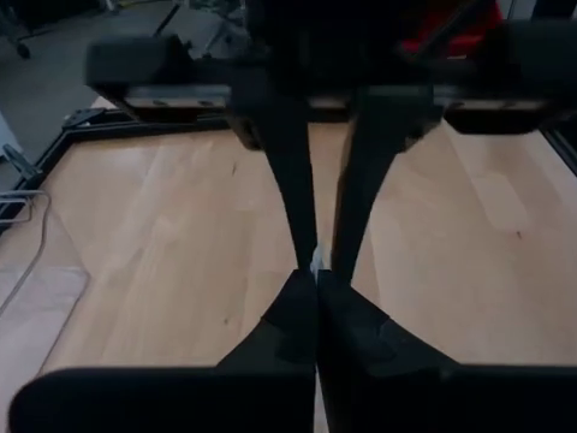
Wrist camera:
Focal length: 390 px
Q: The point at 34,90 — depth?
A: About 293.8cm.
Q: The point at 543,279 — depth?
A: About 36.6cm.
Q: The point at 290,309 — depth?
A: About 7.7cm.
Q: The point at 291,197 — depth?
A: About 15.0cm.
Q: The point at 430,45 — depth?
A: About 53.9cm.
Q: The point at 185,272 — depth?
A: About 42.1cm.
